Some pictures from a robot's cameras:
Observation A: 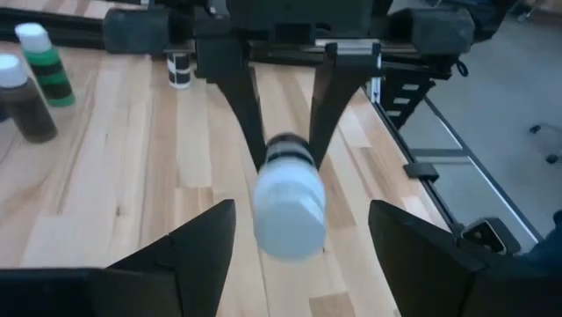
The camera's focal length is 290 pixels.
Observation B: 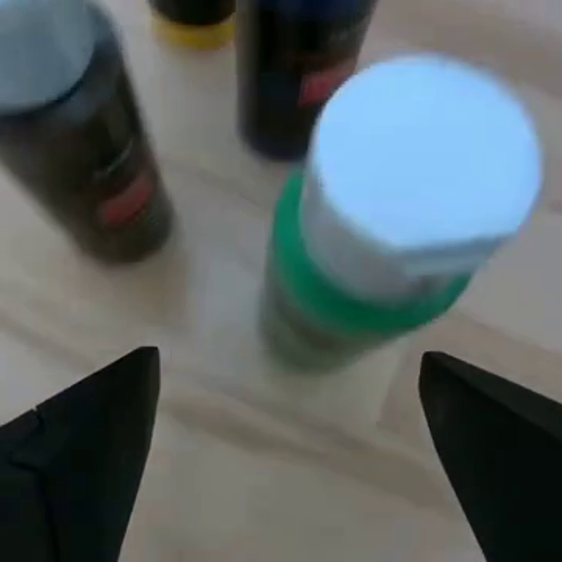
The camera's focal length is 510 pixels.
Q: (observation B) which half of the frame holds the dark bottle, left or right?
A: left
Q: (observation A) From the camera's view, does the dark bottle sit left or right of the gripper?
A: left
